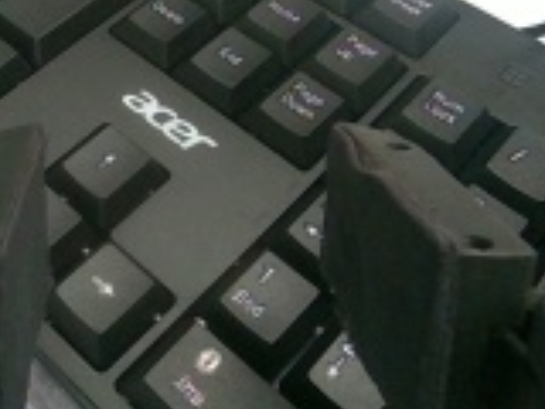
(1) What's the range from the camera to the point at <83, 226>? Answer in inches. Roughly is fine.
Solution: Close to 5 in.
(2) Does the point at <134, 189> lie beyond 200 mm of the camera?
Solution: No.
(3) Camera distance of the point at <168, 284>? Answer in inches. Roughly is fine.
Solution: Maybe 5 in.
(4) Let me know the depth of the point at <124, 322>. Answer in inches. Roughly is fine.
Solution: Depth: 5 in.
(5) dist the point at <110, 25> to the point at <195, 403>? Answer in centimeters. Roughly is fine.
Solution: It comes to 9 cm.
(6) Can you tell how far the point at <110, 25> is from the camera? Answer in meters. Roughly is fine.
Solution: Approximately 0.17 m.
